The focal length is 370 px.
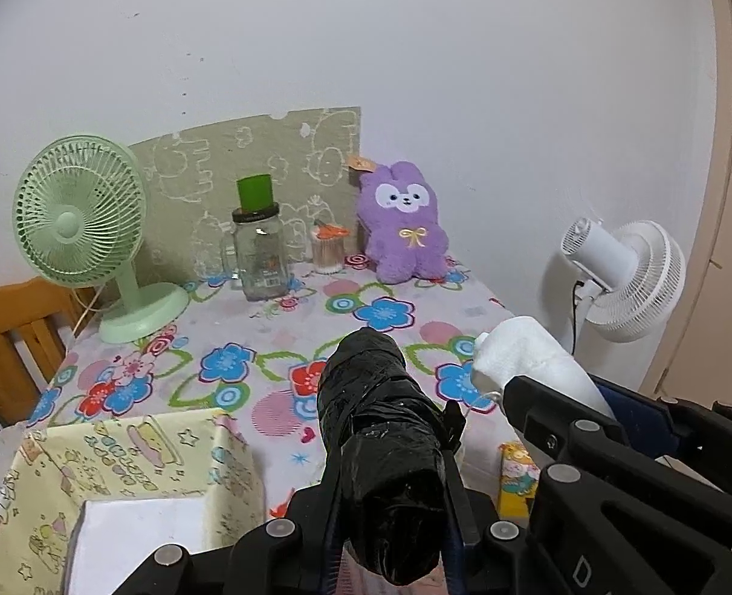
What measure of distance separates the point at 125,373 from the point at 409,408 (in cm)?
46.1

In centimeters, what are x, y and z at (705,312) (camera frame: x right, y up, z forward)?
(106.2, 1.2, 80.9)

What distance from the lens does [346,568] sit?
0.678 feet

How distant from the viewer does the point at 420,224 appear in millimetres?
584

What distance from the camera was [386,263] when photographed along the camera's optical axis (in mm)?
583

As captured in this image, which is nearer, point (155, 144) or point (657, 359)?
point (155, 144)

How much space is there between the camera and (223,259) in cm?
66.6

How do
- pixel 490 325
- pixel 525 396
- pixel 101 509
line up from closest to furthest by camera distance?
pixel 525 396 → pixel 101 509 → pixel 490 325

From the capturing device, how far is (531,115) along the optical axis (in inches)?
25.59

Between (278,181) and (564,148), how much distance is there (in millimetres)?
601

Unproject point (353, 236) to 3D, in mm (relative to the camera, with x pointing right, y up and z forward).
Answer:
(-24, 117, 701)

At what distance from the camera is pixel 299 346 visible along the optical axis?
17.76 inches

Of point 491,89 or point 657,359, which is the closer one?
point 491,89

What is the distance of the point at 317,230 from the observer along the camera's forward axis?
2.003 ft

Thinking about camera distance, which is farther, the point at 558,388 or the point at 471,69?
the point at 471,69

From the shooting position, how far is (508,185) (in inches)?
28.19

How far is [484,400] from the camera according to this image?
351 millimetres

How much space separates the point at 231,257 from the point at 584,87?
82.9cm

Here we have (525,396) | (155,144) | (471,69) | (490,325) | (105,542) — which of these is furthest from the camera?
(471,69)

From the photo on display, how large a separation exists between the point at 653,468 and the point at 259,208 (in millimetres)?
533

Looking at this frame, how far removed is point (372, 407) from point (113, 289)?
714 mm

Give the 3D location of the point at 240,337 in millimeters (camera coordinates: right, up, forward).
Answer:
(-167, -49, 476)

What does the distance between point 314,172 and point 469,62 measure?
1.187 feet
